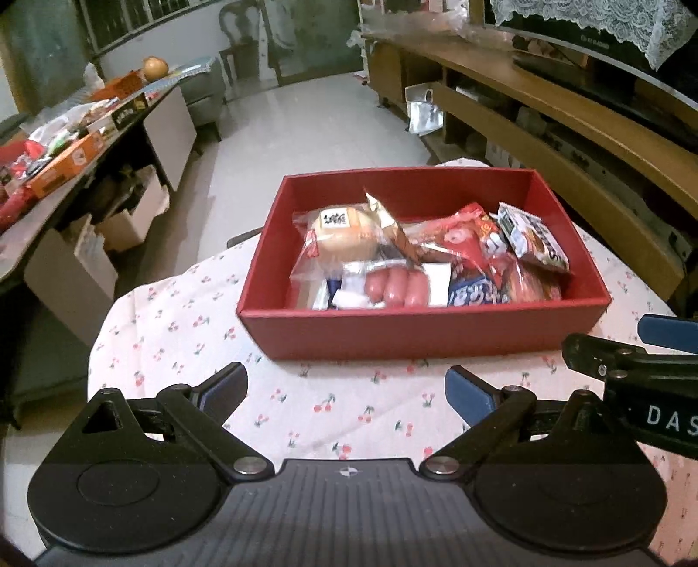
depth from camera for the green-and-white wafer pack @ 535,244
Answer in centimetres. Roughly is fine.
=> Around 24cm.
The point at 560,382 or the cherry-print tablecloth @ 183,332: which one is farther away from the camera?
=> The cherry-print tablecloth @ 183,332.
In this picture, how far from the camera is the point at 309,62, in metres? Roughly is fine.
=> Around 2.08m.
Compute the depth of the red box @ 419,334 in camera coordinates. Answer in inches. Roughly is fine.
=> Around 9in.
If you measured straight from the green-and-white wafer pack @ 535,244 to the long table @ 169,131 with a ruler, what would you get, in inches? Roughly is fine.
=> Around 45in.
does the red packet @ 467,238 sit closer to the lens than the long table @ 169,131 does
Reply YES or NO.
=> YES.
